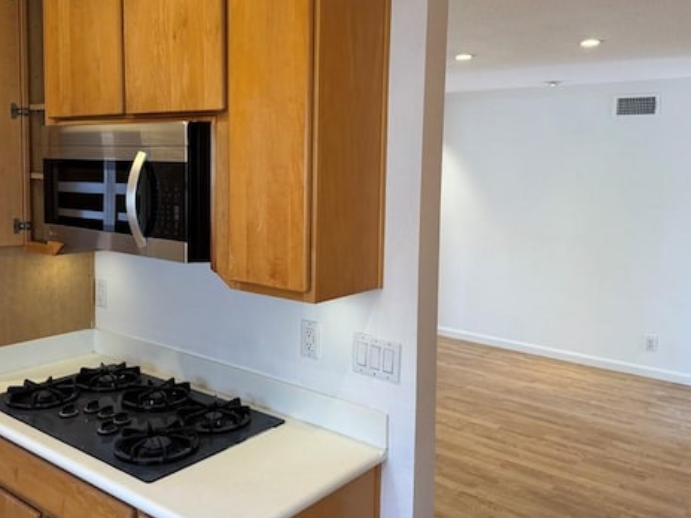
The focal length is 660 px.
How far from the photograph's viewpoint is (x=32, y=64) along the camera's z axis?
2.31m

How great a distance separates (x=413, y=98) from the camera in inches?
68.8

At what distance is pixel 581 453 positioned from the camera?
410 centimetres

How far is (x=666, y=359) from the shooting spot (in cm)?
546

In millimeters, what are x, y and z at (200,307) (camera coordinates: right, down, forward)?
(-523, 173, 2348)

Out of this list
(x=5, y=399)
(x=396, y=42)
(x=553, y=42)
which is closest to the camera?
(x=396, y=42)

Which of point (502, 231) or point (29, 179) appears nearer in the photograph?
point (29, 179)

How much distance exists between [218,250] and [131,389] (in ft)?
2.54

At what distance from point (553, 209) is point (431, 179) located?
432cm

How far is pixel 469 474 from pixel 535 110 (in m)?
3.39

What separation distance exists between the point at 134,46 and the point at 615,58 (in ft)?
13.1

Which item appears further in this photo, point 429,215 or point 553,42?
point 553,42

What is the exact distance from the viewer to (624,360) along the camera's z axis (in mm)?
5639

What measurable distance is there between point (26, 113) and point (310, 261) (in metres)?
1.41

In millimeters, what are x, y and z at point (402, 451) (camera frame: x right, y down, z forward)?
(158, 540, 1896)

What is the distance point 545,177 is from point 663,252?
1110 mm

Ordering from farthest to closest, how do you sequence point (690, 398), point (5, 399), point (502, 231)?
point (502, 231), point (690, 398), point (5, 399)

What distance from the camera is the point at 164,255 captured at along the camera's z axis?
1.83m

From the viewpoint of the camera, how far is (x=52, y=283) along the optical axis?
2.56 metres

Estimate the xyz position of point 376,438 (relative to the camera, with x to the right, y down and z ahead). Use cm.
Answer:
(9, 51, 193)

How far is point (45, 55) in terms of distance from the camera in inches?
83.4

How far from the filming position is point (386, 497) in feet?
6.36

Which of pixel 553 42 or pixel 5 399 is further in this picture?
pixel 553 42
